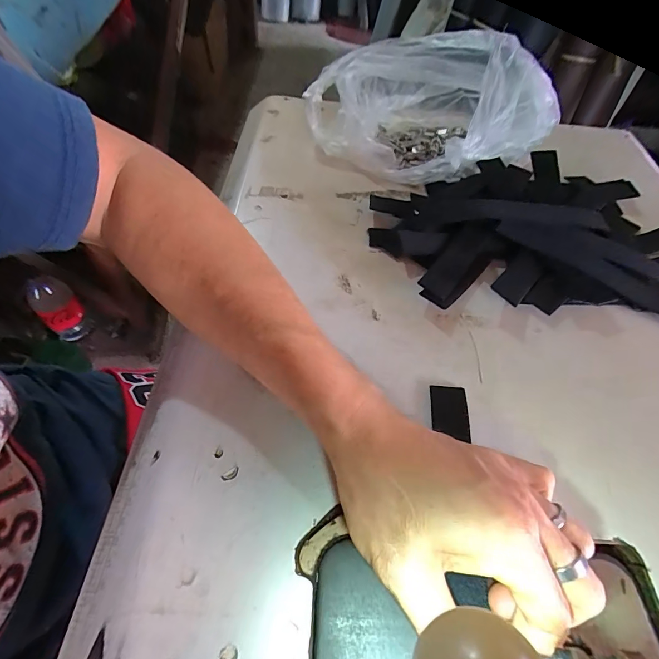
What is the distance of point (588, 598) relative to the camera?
165 mm

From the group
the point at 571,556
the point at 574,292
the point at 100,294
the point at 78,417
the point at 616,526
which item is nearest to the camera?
the point at 571,556

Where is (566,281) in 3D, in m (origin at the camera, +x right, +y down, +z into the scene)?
(0.200, -0.041, 0.319)

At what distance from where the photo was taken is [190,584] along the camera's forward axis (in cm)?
19.1

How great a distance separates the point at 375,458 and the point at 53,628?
328 mm

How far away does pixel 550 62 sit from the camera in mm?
1104

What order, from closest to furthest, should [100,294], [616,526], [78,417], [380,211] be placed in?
[616,526] < [380,211] < [78,417] < [100,294]

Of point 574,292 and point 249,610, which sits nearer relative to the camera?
point 249,610

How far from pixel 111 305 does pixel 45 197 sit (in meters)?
0.944

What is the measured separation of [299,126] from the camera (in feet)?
1.460

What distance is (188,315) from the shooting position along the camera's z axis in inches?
9.91

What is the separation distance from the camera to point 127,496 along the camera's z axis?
0.221m

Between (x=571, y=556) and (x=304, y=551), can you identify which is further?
(x=304, y=551)

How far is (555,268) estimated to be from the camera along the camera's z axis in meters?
0.324

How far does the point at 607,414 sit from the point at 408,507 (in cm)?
18.3

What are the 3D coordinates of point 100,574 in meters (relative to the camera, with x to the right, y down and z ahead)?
(-0.122, 0.130, 0.201)

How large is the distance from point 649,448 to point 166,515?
306 millimetres

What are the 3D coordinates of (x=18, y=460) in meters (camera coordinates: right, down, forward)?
(-0.236, 0.099, 0.286)

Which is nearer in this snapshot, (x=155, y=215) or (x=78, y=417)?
(x=155, y=215)

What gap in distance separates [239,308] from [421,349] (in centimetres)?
14.0

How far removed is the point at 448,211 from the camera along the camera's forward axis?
338 millimetres

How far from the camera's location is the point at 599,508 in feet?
0.740

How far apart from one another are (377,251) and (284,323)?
0.156 meters
